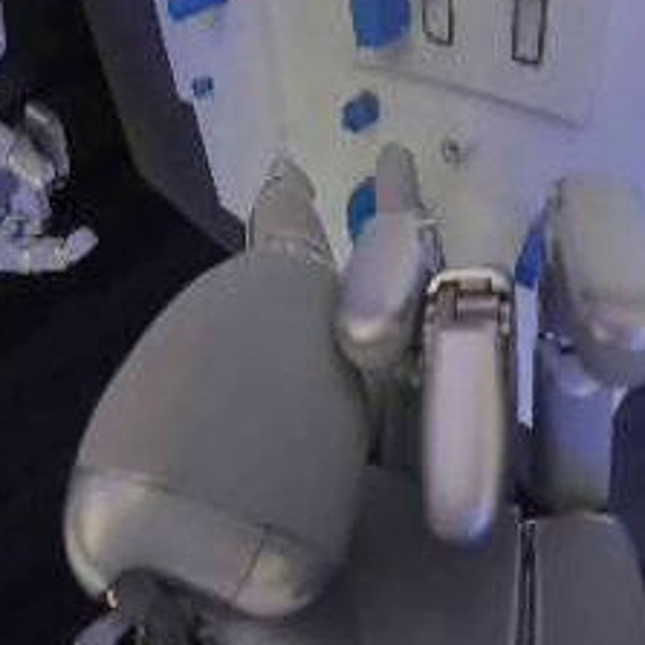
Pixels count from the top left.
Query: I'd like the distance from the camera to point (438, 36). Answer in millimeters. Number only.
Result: 135
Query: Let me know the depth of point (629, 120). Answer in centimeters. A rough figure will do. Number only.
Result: 11
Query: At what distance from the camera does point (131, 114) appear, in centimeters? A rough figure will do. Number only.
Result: 44
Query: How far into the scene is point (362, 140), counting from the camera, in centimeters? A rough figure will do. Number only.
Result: 20
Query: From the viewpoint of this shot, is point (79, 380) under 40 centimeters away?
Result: no
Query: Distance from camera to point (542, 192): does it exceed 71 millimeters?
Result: yes
